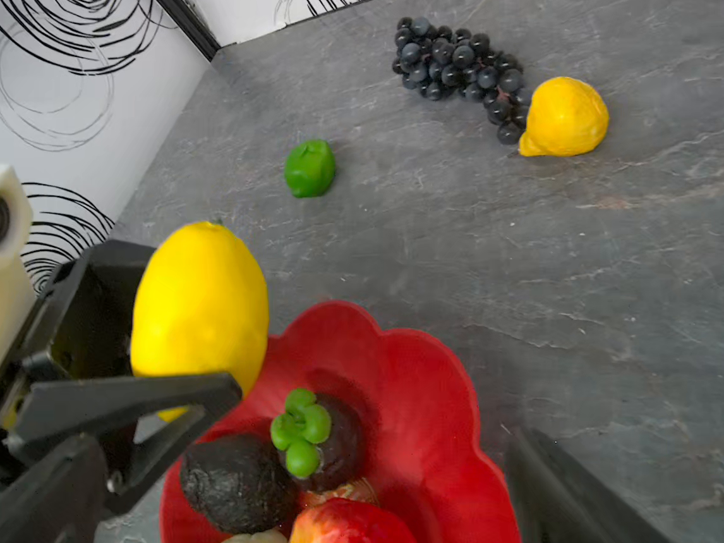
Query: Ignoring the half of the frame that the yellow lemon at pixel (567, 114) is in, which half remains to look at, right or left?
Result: Left.
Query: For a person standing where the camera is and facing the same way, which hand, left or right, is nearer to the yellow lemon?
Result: Right.
